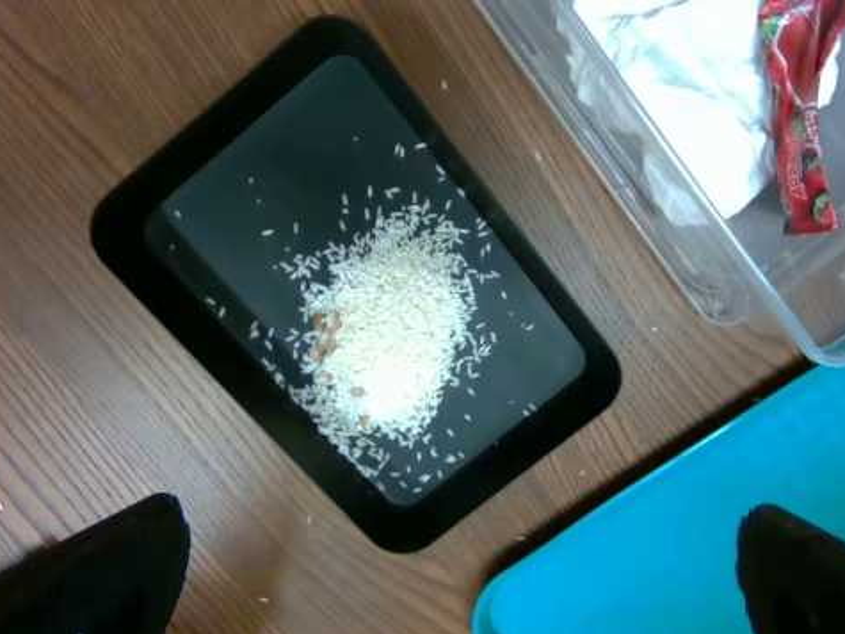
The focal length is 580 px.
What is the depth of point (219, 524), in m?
0.39
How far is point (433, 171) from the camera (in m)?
0.35
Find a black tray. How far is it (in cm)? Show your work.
Pixel: (253, 175)
Endpoints: (206, 113), (515, 474)
Apparent span = √((515 − 206)² + (474 − 113)²) = 475 px
Real span ≈ 29.5 cm
Distance = focal length × real span ÷ apparent span = 580 × 29.5 ÷ 475 = 36.0 cm
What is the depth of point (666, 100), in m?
0.33
